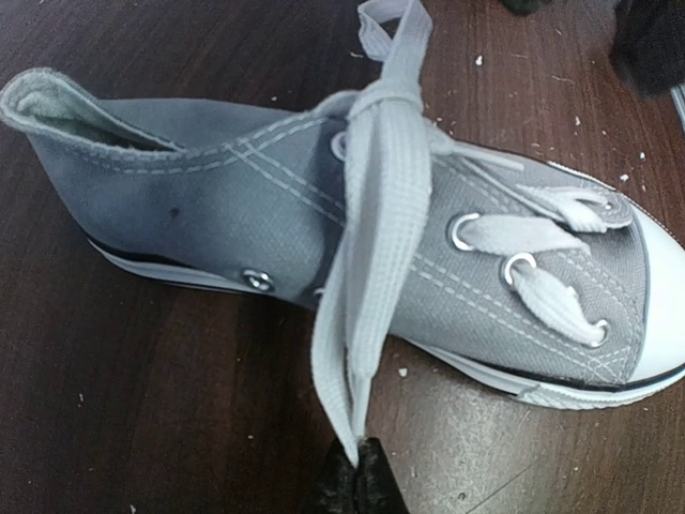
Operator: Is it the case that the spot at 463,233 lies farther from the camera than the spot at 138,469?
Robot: no
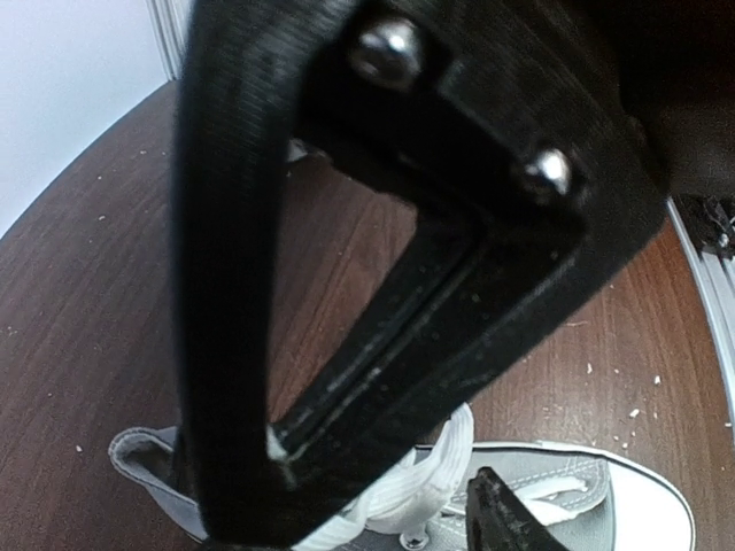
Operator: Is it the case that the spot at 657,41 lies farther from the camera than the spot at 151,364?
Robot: no
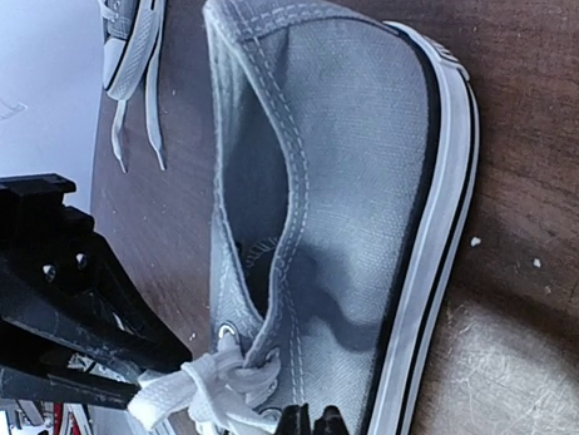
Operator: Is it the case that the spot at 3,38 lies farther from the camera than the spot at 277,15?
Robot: yes
